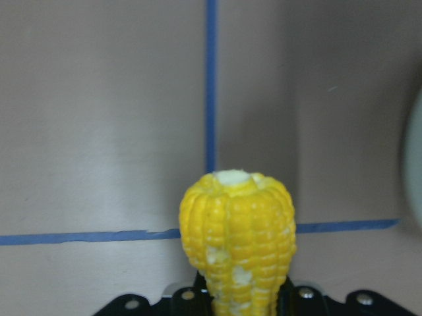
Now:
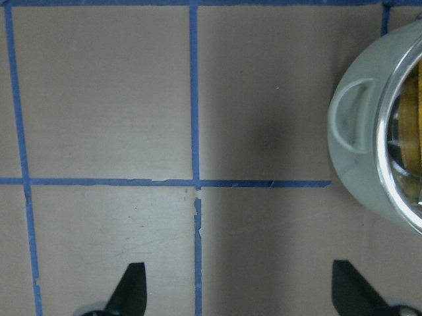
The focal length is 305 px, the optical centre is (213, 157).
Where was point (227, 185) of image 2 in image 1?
hidden
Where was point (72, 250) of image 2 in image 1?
out of view
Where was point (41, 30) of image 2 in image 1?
out of view
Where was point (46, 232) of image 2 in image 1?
out of view
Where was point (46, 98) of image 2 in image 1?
out of view
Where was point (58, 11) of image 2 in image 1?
out of view
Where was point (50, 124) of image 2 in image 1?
out of view
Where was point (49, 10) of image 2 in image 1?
out of view
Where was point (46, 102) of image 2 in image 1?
out of view
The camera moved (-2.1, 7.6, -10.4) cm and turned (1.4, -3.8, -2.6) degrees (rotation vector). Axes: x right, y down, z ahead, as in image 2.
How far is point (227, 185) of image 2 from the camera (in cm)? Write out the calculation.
Match in image 1: hidden, so can't triangulate
Estimated depth ≈ 43.5 cm
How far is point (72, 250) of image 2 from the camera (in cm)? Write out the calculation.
Match in image 1: out of view, so can't triangulate
Estimated depth ≈ 45.5 cm
